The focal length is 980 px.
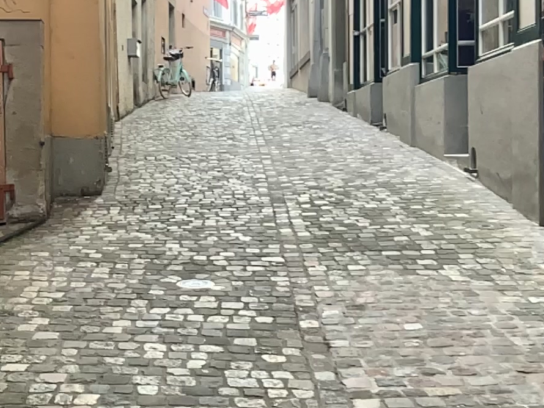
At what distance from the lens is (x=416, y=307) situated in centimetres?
452

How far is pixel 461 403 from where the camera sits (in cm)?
331

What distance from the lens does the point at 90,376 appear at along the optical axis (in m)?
3.47

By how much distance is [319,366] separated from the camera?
3.68 meters

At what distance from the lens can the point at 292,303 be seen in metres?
4.54
